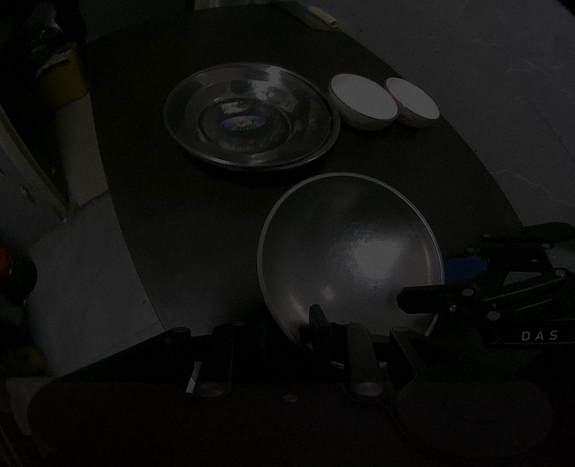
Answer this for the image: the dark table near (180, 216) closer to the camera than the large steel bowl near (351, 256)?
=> No.
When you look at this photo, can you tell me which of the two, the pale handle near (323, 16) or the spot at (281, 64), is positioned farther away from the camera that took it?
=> The pale handle near (323, 16).
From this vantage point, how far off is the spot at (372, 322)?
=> 16.8 centimetres.
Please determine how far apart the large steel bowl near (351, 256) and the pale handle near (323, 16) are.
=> 52.6 centimetres.
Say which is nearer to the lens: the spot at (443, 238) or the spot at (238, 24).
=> The spot at (443, 238).
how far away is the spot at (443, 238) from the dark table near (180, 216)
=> 26.6 centimetres.
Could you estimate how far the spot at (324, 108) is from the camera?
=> 25.4 centimetres.
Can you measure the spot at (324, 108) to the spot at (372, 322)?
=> 21.2 centimetres.
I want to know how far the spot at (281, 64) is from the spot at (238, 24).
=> 16.0 centimetres.
